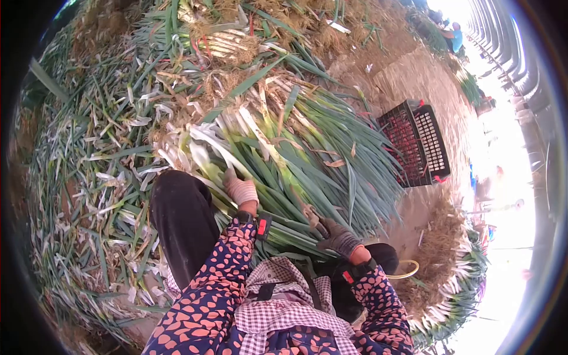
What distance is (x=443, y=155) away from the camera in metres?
0.85

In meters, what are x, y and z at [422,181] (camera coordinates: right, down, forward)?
(0.770, 0.025, 0.794)

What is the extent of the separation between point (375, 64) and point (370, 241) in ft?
4.56

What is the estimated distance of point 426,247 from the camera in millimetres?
977

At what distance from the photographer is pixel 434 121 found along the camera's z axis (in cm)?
86.1

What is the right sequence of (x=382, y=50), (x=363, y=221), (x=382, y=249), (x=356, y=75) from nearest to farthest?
(x=382, y=249) < (x=363, y=221) < (x=356, y=75) < (x=382, y=50)

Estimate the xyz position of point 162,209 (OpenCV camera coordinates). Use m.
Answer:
(-0.222, 0.061, 0.277)

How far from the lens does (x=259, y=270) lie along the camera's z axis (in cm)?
42.6

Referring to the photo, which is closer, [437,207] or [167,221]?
[167,221]

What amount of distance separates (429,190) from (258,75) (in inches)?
58.69

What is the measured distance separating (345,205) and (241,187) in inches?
18.68

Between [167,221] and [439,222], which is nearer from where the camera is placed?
[167,221]

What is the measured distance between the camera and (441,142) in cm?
85.4

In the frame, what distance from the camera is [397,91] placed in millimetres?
1215

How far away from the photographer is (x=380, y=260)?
0.48m

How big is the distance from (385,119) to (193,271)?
1219 millimetres

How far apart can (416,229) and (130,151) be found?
1.82 m

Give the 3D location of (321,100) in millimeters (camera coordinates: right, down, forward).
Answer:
(182, -366, 807)

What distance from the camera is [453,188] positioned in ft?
4.26

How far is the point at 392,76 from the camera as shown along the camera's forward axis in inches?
49.06

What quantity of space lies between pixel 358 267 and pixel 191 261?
393mm

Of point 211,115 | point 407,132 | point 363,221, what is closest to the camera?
point 211,115

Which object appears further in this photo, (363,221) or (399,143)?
(399,143)
